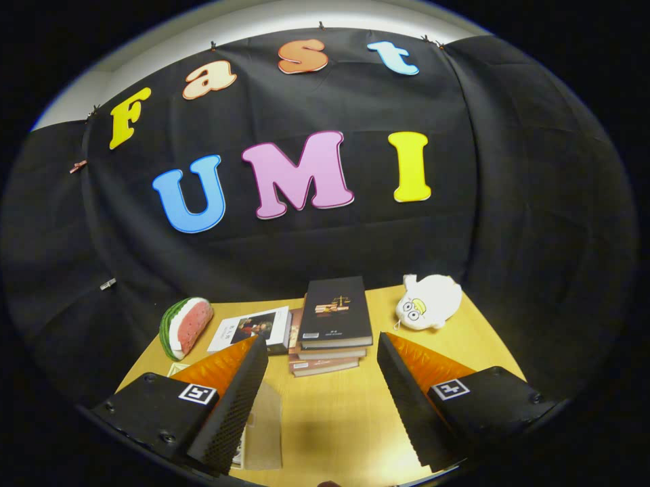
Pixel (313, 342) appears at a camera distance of 17.4 inches.
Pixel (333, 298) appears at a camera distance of 23.5 inches.
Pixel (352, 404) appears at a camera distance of 14.0 inches.
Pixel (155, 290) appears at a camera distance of 34.6 inches.
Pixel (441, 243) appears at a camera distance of 35.5 inches.
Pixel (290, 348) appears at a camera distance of 20.2 inches.
